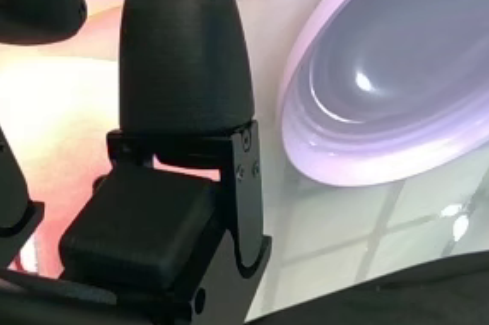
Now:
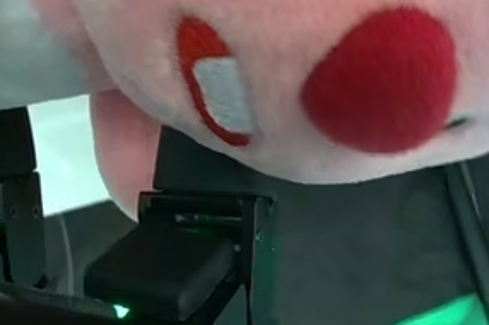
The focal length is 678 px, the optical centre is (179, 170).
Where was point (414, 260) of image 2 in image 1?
out of view
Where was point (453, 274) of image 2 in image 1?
out of view
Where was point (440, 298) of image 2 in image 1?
out of view
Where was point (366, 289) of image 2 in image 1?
out of view
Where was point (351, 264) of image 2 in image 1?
out of view
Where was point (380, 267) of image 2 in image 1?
out of view
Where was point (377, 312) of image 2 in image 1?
out of view
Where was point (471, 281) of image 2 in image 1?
out of view
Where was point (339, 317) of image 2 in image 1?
out of view
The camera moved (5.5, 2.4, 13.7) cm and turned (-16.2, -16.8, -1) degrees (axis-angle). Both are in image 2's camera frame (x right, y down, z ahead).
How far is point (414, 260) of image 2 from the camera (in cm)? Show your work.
In image 1: out of view, so can't triangulate
Depth by eye ≈ 75.7 cm
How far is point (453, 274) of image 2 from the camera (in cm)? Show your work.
In image 1: out of view, so can't triangulate
Depth by eye ≈ 73.5 cm
